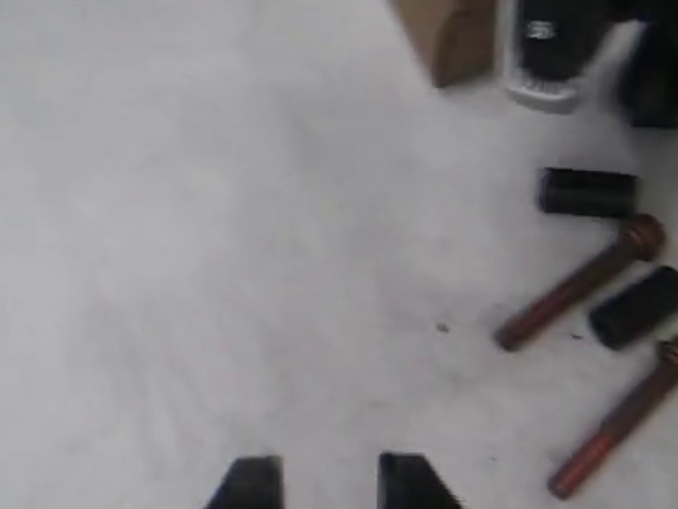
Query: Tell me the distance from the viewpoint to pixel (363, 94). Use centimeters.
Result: approximately 36.5cm
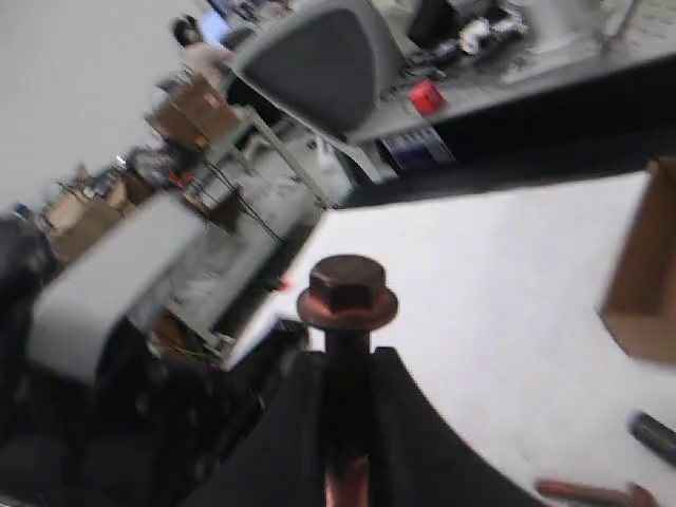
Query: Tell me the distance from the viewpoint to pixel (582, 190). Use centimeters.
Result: approximately 57.2cm
